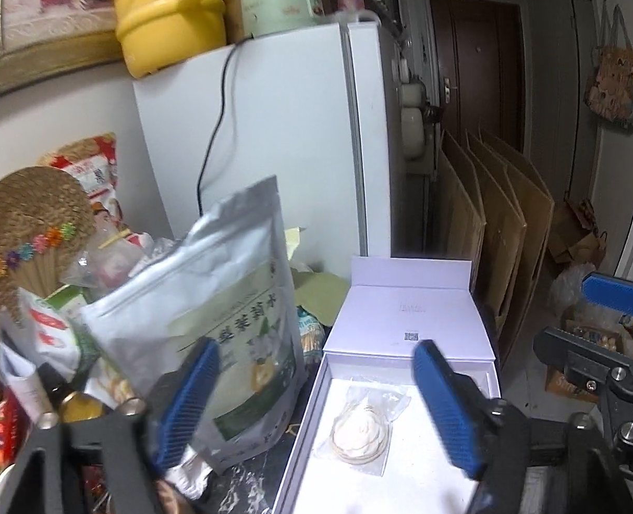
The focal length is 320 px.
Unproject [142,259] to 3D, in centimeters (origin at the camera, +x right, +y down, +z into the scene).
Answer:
(-27.5, 0.3, 45.5)

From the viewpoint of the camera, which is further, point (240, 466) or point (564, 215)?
point (564, 215)

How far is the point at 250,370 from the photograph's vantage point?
0.29m

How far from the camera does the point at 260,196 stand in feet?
0.89

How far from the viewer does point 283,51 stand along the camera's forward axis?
42.2cm

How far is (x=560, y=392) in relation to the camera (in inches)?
36.87

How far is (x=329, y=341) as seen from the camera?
411 mm

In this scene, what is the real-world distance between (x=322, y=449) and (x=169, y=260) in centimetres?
27.4

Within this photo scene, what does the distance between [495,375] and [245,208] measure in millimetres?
335

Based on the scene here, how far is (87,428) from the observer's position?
0.207ft

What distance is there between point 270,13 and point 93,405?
0.59 m

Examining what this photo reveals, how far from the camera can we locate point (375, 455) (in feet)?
1.02

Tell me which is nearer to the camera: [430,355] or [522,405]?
[430,355]

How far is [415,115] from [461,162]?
38.4 centimetres

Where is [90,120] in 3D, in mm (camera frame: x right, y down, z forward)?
(-466, -283, 496)

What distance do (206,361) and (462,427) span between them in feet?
0.27

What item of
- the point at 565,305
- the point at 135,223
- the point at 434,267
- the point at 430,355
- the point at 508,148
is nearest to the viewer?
the point at 430,355

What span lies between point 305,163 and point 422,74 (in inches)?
102.26

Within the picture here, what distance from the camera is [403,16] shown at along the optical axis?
6.262ft

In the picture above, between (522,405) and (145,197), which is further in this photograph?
(522,405)

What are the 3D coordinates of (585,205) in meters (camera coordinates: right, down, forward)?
(1.562, -0.299, 1.355)

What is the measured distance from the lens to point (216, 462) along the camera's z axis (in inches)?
11.52

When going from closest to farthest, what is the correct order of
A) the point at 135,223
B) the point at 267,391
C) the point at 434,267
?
the point at 267,391
the point at 434,267
the point at 135,223
